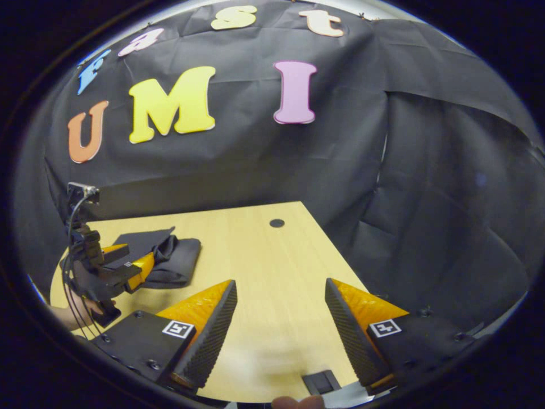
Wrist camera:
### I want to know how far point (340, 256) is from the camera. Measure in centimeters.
Point (340, 256) sits about 48.8cm away.

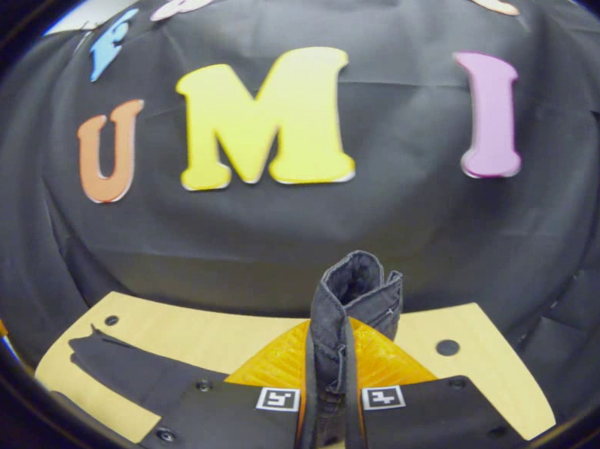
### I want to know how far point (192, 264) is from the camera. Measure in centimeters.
Point (192, 264) sits about 55.6cm away.

